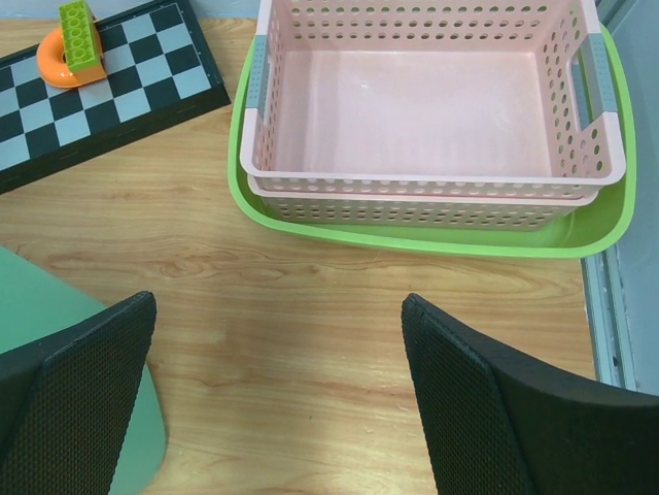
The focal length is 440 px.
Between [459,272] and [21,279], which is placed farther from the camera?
[459,272]

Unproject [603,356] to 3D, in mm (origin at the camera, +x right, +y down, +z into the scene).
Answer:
(250, 100, 424)

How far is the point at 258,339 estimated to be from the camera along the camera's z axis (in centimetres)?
42.9

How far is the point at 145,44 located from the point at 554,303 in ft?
1.724

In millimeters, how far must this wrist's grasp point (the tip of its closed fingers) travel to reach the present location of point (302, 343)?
289

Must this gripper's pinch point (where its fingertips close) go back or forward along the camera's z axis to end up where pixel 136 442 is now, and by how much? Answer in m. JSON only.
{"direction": "forward", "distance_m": 0.186}

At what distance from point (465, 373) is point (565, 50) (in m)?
0.434

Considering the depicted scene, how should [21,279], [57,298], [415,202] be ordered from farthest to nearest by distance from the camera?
1. [415,202]
2. [57,298]
3. [21,279]

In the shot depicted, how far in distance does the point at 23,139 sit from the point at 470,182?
1.538ft

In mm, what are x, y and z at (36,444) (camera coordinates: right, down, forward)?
(-55, 37, 78)

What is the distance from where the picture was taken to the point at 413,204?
15.39 inches

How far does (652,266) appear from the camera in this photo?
43.5 centimetres

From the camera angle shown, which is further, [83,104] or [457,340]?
[83,104]

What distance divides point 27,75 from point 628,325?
706mm

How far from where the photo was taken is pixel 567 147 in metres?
0.412

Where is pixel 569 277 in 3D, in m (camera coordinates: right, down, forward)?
(0.232, 0.030, 0.447)

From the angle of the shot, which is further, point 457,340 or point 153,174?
point 153,174

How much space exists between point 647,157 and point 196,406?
1.630 ft

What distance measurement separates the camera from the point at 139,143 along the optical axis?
504mm

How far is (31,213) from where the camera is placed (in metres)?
0.476

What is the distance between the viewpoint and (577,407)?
0.059 metres

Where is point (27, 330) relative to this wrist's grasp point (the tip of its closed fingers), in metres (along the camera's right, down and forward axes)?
(-0.138, 0.024, 0.067)

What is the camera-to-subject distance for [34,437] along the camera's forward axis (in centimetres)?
7.7

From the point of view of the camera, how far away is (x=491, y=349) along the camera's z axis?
0.098 m

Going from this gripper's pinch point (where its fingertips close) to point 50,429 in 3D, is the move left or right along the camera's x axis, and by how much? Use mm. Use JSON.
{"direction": "left", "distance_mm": 37}

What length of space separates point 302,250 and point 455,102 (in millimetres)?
221

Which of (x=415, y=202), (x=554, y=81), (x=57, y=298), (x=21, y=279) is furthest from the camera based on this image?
(x=554, y=81)
